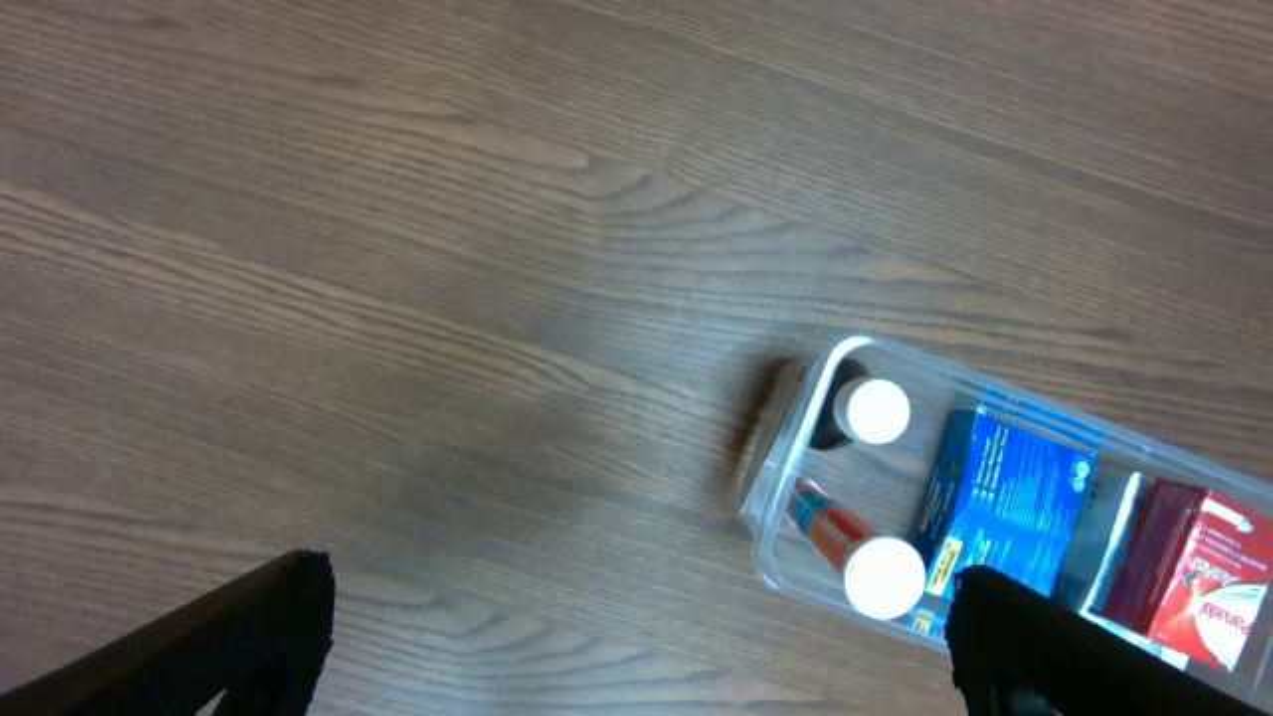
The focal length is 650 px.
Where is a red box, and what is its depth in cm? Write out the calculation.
Location: (1190, 583)
Edge pixels: (1165, 646), (1225, 498)
Size in the image = sqrt((1225 - 1165)**2 + (646 - 498)**2) = 160 px
Physical size ~ 8.5 cm
Distance from the camera = focal length * physical size / size in the image = 650 * 8.5 / 160 = 34.5 cm
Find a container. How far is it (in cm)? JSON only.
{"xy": [872, 476], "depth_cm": 41.1}
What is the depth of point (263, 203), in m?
0.38
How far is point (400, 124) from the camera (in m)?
0.39
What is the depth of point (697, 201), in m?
0.40
